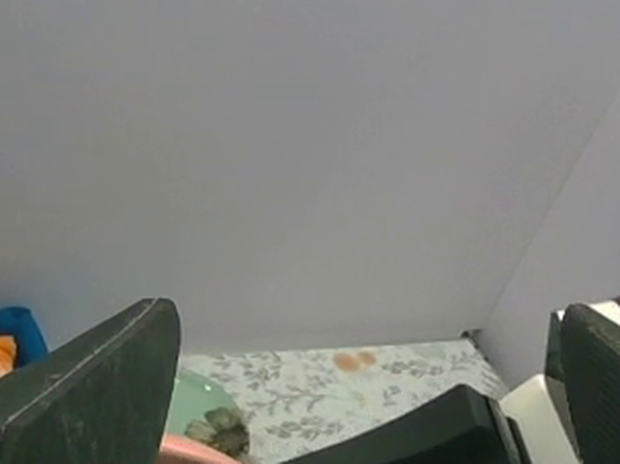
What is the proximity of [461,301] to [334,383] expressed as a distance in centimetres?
27.3

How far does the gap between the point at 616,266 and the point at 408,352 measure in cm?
32.7

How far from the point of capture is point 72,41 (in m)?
0.771

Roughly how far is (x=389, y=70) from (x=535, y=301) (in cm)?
48.9

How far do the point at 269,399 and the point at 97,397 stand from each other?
92.3 centimetres

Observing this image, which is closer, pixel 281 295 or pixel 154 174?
pixel 154 174

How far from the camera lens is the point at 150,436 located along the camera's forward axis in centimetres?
13.6

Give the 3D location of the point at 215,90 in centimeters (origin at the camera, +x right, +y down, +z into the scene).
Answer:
(-9.8, -14.9, 85.8)

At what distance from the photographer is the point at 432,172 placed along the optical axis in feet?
3.452

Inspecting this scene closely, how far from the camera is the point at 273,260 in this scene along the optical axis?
102.7cm

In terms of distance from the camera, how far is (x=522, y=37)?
0.975m

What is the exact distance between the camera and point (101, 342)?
11.9cm

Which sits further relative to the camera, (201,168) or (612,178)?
(612,178)

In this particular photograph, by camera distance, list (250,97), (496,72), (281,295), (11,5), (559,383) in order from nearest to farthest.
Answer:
1. (559,383)
2. (11,5)
3. (250,97)
4. (496,72)
5. (281,295)

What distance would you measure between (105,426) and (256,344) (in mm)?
998

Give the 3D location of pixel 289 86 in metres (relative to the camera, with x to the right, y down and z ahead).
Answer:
(-0.021, -0.160, 0.891)

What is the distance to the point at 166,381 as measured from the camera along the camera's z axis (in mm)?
146

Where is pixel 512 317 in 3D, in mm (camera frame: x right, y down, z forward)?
(323, 137, 1259)

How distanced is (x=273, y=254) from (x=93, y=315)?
0.746 feet

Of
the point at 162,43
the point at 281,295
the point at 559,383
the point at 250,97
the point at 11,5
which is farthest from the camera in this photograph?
the point at 281,295

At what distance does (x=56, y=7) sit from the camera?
29.37 inches

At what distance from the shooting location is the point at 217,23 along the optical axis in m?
0.813
